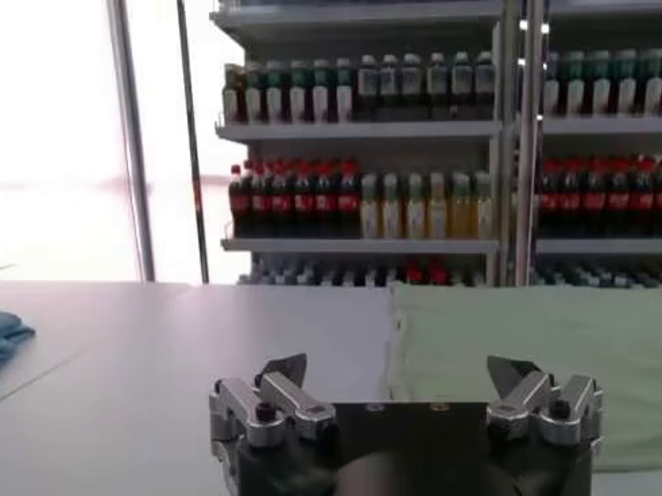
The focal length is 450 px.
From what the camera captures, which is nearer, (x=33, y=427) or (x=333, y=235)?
(x=33, y=427)

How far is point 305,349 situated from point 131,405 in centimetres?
17.8

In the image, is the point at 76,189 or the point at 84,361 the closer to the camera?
the point at 84,361

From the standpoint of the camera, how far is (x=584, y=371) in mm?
411

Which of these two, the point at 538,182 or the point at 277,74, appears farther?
the point at 277,74

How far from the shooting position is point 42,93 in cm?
219.7

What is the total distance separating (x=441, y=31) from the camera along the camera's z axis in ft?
4.679

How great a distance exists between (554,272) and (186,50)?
4.458 ft

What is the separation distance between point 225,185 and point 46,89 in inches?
38.40

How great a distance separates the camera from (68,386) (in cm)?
45.2

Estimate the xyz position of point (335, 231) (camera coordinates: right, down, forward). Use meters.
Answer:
(0.017, -0.054, 1.438)

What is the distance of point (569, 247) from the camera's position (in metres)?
1.285

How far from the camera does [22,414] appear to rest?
16.13 inches

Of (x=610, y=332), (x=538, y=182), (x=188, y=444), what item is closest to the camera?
(x=188, y=444)

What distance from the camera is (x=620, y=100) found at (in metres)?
1.229

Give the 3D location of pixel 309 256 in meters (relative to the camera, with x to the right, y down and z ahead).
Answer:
(-0.076, 0.034, 1.695)

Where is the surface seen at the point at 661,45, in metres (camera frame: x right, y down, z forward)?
(1.129, -0.694, 1.419)

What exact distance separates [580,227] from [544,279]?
0.229 metres

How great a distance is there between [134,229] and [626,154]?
215.5cm

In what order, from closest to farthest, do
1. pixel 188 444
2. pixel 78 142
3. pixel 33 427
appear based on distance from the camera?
pixel 188 444 < pixel 33 427 < pixel 78 142

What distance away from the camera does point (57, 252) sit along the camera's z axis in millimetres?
2373

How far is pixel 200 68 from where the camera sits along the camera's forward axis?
6.395ft

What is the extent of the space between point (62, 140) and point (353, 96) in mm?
1592
